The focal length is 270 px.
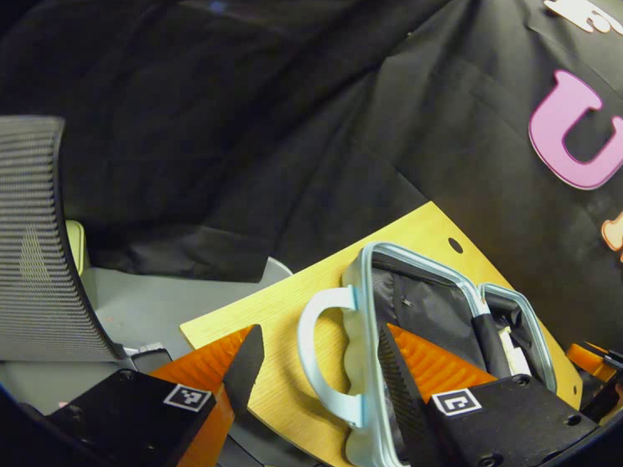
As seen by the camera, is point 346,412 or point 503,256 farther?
point 503,256

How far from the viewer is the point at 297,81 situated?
0.554m

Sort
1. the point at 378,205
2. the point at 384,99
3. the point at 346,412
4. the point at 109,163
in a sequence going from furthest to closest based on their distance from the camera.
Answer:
the point at 378,205 > the point at 384,99 > the point at 109,163 > the point at 346,412

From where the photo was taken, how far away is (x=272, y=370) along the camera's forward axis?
0.658 ft

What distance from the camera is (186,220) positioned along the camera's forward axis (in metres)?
0.759

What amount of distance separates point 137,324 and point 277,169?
800mm

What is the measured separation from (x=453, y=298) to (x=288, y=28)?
61.7cm

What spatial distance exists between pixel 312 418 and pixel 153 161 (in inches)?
24.33

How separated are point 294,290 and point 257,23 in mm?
510

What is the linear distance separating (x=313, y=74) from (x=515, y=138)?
0.561 metres

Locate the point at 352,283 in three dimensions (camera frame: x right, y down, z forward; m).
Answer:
(0.041, 0.058, 0.265)

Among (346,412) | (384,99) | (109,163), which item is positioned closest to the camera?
(346,412)

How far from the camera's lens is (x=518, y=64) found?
41.5cm

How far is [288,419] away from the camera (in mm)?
171

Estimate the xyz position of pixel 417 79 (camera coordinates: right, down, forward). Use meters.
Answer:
(0.299, -0.500, 0.605)

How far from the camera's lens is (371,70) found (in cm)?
63.5

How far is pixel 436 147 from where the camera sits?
0.673m

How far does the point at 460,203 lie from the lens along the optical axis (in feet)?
2.232

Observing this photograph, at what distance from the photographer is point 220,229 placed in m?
0.863

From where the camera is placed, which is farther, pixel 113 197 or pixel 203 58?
pixel 113 197

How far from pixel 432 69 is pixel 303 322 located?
798 mm

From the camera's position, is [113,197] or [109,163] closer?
[109,163]

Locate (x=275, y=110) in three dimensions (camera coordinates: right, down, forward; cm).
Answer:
(-9.4, -34.6, 60.0)
